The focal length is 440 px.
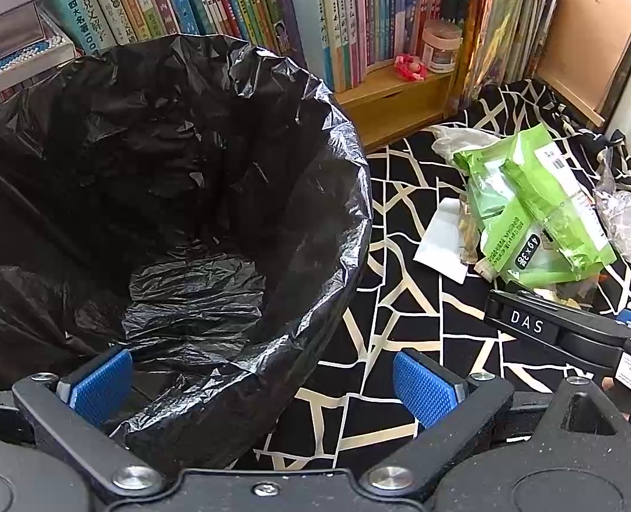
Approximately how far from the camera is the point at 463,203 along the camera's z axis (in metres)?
0.464

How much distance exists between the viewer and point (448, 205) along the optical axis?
47.7 cm

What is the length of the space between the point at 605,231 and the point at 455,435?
579 millimetres

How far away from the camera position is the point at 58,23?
0.272 meters

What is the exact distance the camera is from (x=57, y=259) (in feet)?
0.932

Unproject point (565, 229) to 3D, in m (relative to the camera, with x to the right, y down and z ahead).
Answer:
(0.261, -0.026, 0.400)

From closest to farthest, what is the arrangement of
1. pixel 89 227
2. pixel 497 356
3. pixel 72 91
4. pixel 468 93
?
pixel 72 91 < pixel 89 227 < pixel 497 356 < pixel 468 93

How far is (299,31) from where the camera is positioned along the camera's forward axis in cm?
44.2

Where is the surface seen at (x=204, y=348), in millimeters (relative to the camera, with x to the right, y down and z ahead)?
(-85, 72, 325)

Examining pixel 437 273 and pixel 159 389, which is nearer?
pixel 159 389

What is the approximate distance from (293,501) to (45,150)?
28.1cm

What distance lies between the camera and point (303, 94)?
24.4 centimetres

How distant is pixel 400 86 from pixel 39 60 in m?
0.428

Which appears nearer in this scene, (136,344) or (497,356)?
(136,344)

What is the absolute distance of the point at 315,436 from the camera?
0.329 metres

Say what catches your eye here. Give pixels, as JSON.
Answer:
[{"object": "bin", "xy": [327, 287]}]

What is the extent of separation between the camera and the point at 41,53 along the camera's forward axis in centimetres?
25.7

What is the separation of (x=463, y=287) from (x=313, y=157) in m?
0.266
